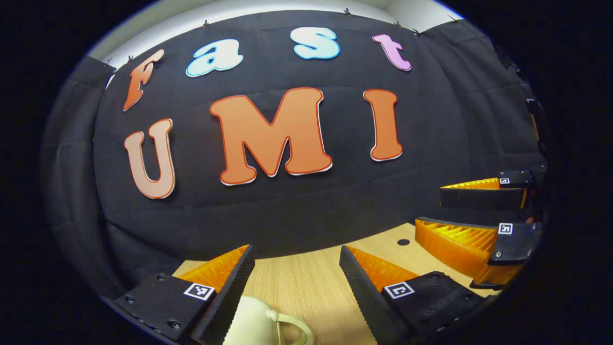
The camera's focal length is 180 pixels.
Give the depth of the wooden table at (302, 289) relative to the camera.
About 0.435 m from the camera.

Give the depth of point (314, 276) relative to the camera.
About 0.501 m from the camera.

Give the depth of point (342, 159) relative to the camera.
About 0.603 m from the camera.

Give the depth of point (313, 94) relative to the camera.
About 0.522 m from the camera.

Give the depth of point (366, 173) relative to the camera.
About 0.643 m from the camera.

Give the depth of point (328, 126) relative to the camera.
About 0.561 m from the camera.

